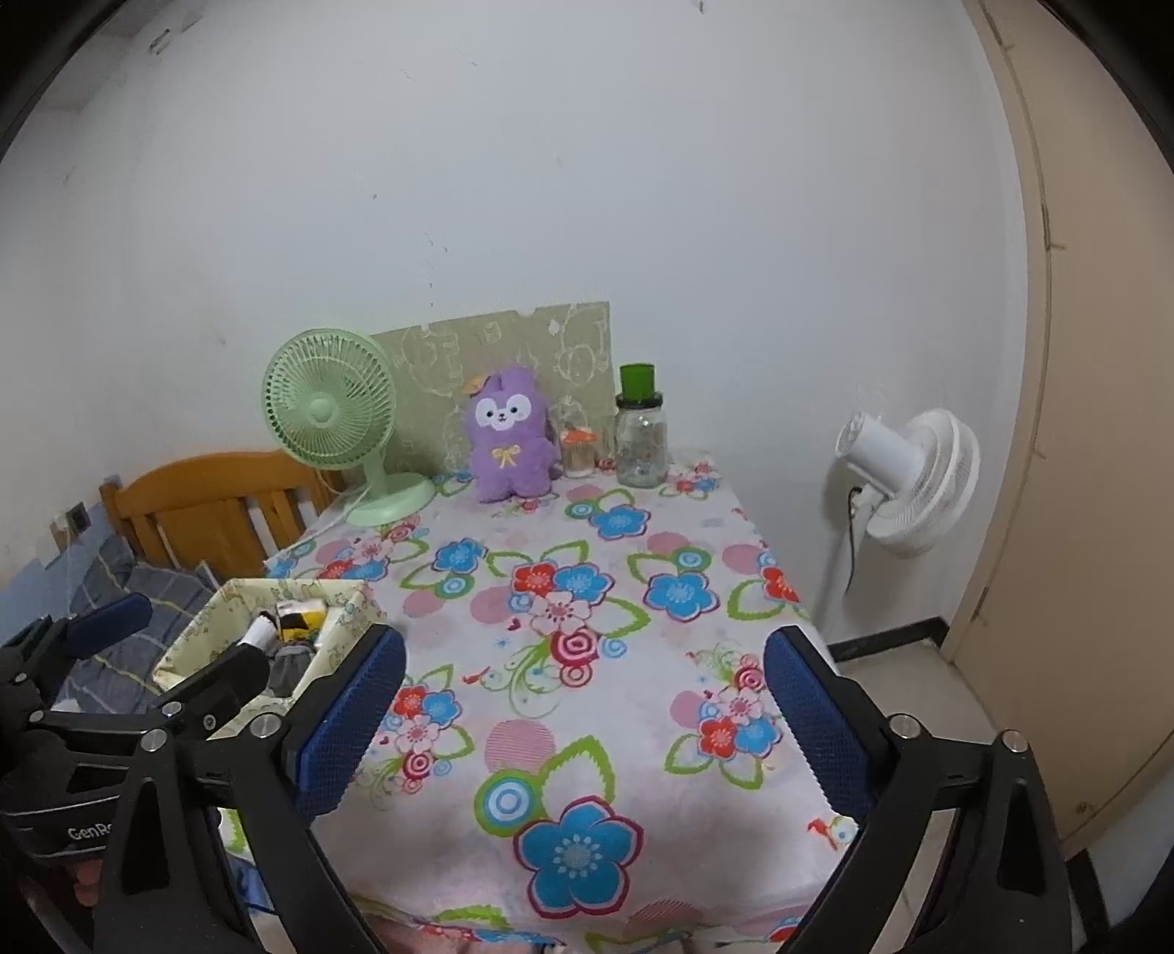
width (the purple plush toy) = 0.126 m
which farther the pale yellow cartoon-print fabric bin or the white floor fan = the white floor fan
